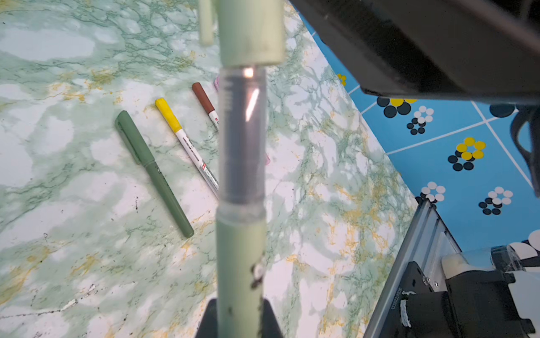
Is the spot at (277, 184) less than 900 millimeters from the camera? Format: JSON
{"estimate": true}

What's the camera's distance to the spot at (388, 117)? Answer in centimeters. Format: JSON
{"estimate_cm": 70}

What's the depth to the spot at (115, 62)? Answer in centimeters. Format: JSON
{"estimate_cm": 30}

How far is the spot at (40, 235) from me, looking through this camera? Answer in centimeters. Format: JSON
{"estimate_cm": 20}

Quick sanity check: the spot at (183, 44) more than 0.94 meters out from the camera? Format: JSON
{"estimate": false}

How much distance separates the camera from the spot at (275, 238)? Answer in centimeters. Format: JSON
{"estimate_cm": 36}

